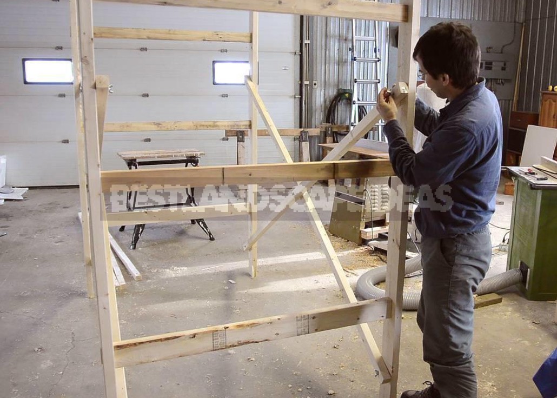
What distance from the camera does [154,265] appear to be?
15.0 ft

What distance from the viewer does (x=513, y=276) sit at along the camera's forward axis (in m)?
3.88

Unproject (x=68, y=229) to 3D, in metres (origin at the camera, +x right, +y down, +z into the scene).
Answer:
(-2.59, 0.37, 5.78)

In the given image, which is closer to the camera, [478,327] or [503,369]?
[503,369]

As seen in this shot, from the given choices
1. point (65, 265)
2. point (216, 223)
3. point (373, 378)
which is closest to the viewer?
point (373, 378)

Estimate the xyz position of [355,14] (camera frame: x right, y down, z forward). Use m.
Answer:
(0.32, -0.78, 1.98)

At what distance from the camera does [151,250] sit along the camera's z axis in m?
5.00

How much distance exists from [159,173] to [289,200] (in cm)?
152

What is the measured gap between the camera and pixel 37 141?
823cm

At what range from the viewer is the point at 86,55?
168cm

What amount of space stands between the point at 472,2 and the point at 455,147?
9.15 metres

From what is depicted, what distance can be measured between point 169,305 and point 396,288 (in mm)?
2084

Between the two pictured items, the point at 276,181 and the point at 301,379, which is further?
the point at 301,379

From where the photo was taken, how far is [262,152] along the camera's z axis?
9070 mm

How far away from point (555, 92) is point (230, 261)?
6433 millimetres

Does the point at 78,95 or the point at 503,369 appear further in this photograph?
the point at 78,95

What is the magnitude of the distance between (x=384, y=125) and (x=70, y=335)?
8.40ft

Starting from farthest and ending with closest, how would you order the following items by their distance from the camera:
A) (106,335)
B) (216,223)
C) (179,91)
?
(179,91) → (216,223) → (106,335)

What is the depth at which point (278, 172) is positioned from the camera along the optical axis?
192 cm

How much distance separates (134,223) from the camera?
3.89 m

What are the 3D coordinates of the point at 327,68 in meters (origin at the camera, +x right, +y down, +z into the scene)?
(0.95, -2.50, 9.02)

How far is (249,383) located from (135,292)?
161 cm

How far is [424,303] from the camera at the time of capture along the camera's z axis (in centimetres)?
220
